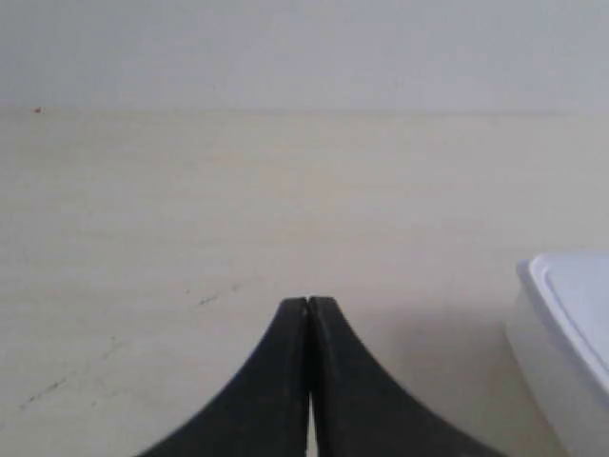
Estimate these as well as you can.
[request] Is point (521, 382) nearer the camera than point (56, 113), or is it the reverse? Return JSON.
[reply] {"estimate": "point (521, 382)"}
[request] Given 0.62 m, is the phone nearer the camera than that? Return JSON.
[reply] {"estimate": null}
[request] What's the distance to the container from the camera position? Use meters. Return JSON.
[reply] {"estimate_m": 0.274}
